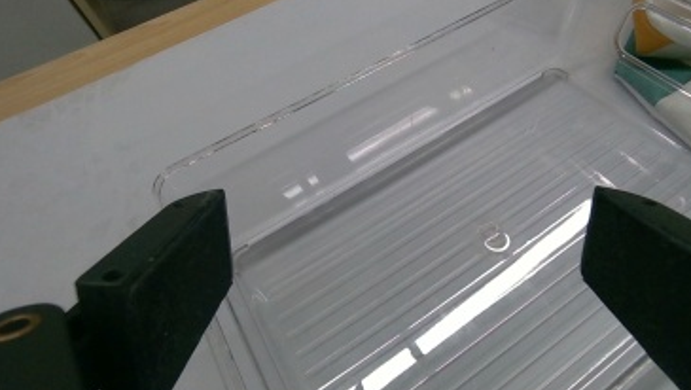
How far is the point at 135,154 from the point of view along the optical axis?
29.2 centimetres

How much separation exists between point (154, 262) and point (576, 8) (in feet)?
0.911

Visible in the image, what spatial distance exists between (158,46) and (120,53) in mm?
38

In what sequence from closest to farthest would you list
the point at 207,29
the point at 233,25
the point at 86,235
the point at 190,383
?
1. the point at 190,383
2. the point at 86,235
3. the point at 233,25
4. the point at 207,29

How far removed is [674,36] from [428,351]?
8.75 inches

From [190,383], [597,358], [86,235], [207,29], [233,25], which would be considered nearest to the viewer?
[597,358]

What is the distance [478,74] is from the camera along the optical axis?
28.6 centimetres

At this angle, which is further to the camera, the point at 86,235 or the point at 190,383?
the point at 86,235

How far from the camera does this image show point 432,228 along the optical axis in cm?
22.6

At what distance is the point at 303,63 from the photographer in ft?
1.051

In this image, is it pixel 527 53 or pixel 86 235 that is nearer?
pixel 86 235

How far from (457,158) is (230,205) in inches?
5.63

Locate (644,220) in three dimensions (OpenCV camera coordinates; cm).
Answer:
(5.7, 0.5, 7.6)

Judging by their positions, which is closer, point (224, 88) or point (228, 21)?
point (224, 88)

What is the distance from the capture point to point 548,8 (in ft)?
0.777

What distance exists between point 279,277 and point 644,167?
21.6cm

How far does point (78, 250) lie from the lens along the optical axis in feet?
0.833

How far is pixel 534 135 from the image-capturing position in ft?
0.821

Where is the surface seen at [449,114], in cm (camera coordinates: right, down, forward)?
(7.0, -5.4, 27.0)

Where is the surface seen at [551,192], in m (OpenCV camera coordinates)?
(0.117, -0.002, 0.227)

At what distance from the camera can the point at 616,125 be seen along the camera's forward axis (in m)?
0.245

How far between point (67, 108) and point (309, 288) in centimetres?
26.0

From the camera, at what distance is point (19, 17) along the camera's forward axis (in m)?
1.104
